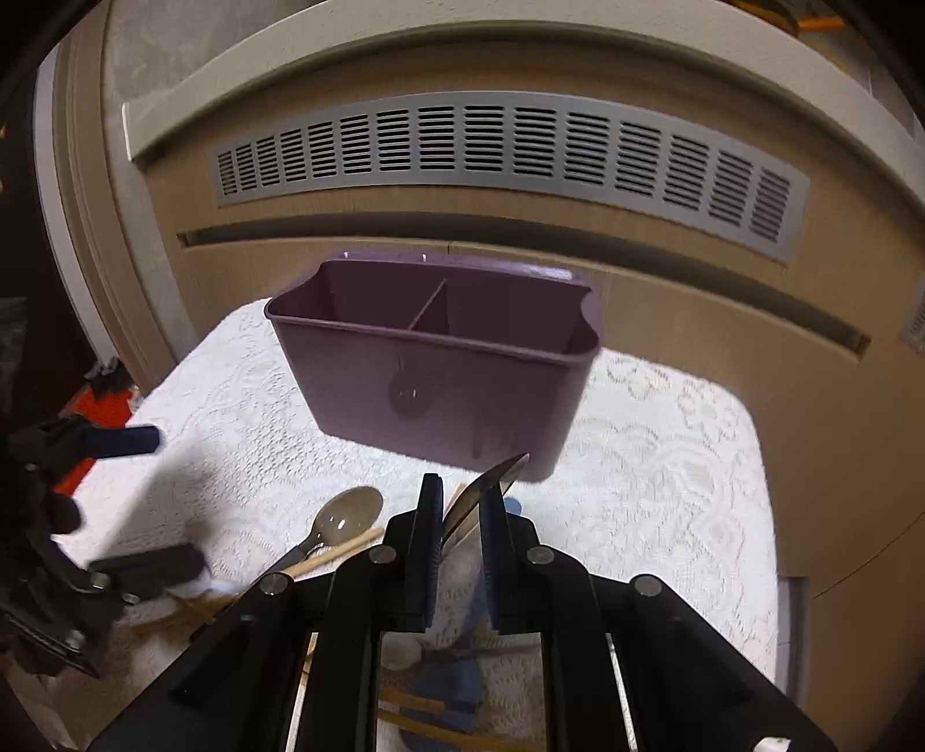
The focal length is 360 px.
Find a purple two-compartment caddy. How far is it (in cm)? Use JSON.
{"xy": [434, 371], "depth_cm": 17.4}
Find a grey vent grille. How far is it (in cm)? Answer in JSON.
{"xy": [498, 151], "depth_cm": 21.9}
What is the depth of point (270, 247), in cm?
34.6
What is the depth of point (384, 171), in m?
0.25
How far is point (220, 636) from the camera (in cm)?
4.6
